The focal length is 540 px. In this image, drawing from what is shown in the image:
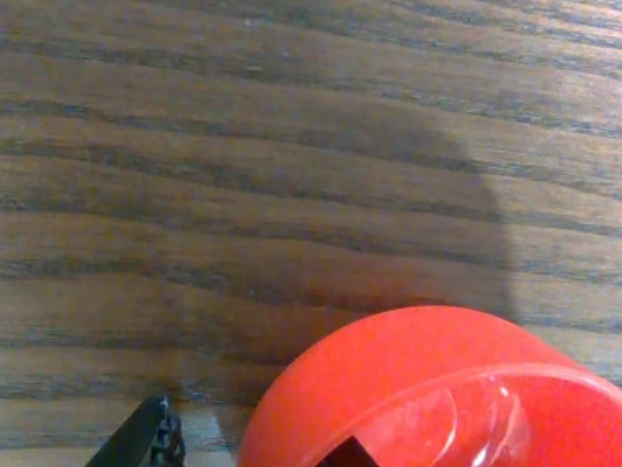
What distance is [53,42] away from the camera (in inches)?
3.18

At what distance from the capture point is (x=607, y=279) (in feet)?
0.397

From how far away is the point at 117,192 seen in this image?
8.8 centimetres

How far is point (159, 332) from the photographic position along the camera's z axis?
0.309ft

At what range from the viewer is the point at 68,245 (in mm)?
87

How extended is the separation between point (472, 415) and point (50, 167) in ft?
0.294

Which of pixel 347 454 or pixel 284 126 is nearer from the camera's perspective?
pixel 347 454

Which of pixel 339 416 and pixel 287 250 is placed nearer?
pixel 339 416

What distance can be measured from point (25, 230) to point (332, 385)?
0.056m

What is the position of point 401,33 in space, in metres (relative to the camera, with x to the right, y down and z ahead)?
(0.016, -0.035, 0.098)

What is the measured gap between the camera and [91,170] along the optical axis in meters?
0.086

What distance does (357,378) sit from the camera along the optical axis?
7.6cm

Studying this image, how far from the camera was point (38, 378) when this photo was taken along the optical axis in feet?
0.293

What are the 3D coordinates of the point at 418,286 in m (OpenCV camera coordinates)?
(0.020, 0.010, 0.108)

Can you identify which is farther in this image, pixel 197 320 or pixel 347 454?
pixel 197 320

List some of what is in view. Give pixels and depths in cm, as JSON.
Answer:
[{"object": "round red plastic scoop", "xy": [451, 423], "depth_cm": 10.7}, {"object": "counter", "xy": [37, 141], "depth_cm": 8.2}]

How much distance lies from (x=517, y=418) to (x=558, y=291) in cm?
2.9
